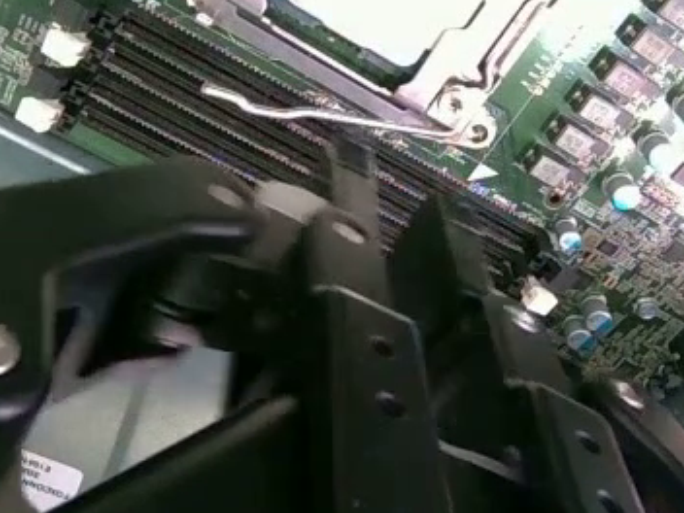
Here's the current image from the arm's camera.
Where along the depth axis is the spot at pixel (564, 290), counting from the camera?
About 22.5 cm
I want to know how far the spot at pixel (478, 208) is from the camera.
About 22.8 cm
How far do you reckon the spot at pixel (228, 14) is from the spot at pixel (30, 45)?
About 5.5 cm
